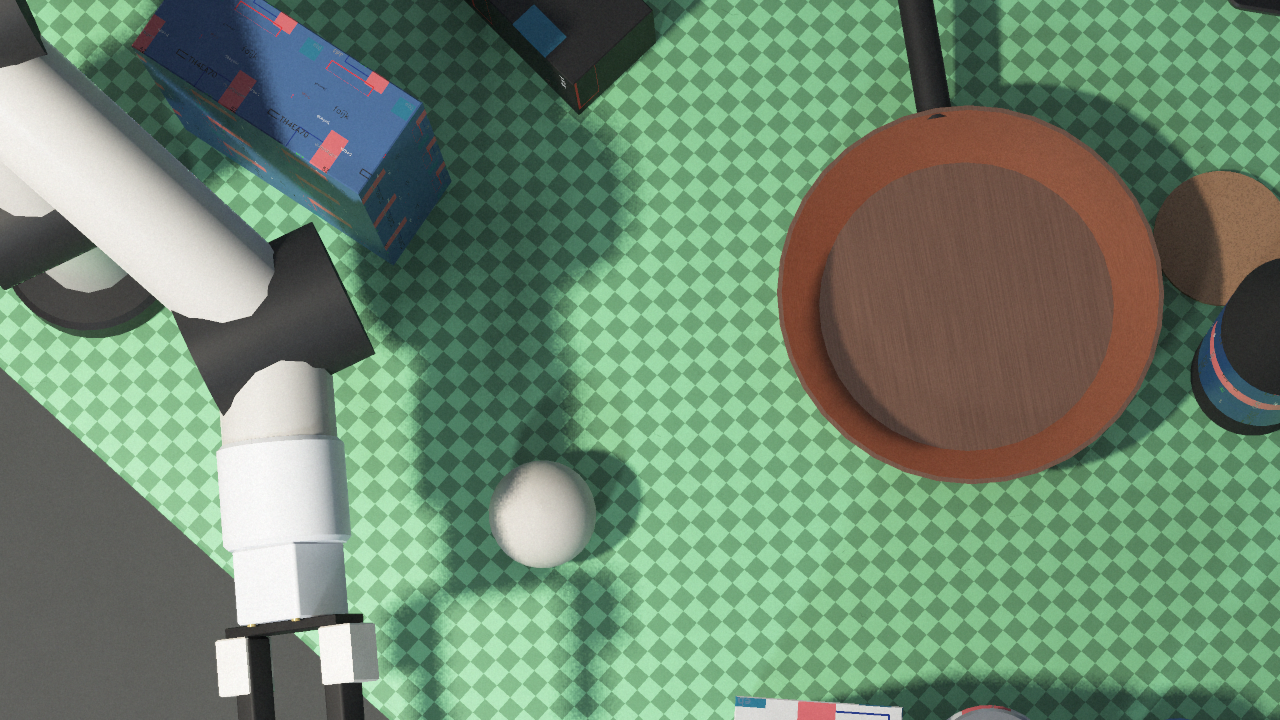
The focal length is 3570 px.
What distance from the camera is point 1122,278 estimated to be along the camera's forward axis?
2.245 meters

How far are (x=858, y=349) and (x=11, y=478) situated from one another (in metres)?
1.178

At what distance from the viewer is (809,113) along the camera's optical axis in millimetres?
2285

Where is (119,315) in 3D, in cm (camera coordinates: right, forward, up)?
(-32.7, 224.0, 2.8)

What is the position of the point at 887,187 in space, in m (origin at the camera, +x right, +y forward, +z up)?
(0.158, 2.271, 0.110)

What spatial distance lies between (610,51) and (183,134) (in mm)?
290

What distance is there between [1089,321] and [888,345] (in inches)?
5.03

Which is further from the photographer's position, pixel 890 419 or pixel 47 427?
pixel 47 427

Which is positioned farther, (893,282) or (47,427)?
(47,427)

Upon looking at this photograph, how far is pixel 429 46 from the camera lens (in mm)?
2301

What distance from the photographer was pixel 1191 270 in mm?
2255

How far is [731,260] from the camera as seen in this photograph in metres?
2.270

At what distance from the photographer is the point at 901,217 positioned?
89.26 inches

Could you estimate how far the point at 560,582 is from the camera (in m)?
2.237

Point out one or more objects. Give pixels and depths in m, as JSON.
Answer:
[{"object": "ball", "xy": [542, 514], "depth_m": 2.178}, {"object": "box", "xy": [299, 116], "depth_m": 2.083}]

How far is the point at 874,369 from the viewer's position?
88.60 inches

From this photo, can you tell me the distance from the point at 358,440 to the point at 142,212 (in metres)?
0.323

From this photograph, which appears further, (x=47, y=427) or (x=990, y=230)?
(x=47, y=427)
